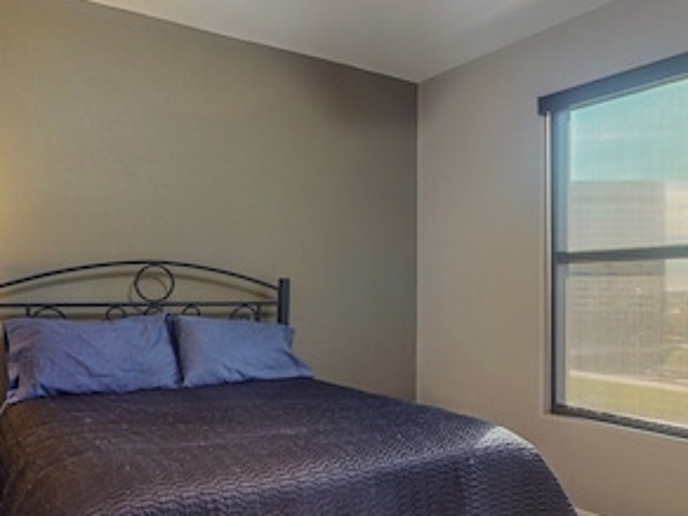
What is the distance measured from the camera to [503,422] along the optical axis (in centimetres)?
380

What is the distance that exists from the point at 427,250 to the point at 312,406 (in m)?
2.16

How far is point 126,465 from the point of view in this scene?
5.16 ft

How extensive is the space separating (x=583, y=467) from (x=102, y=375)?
2.47 metres

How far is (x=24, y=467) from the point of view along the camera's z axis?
70.3 inches

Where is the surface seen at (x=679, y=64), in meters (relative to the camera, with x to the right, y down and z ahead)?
(1.50, -0.87, 3.09)

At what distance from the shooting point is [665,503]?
2.99 metres

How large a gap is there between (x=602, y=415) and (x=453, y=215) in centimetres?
150

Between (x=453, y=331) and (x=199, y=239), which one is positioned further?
(x=453, y=331)

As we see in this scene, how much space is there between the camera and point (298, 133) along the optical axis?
3.91 meters

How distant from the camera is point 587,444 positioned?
11.0ft

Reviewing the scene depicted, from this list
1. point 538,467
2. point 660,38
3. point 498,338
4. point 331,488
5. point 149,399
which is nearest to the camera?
point 331,488

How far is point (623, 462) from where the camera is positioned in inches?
125

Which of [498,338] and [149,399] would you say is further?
[498,338]

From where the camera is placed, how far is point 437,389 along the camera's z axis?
424 centimetres

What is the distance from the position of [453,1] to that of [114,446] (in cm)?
268

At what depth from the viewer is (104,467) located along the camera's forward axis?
1558 millimetres

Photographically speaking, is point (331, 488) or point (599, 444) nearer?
point (331, 488)

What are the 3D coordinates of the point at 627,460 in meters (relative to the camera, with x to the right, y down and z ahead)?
(1.36, 1.00, 3.16)

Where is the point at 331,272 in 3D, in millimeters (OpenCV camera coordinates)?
(-102, 102, 4031)

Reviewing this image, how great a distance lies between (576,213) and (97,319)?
261cm

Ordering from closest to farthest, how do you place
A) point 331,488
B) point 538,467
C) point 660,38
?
point 331,488 < point 538,467 < point 660,38

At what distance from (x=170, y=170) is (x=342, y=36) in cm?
126
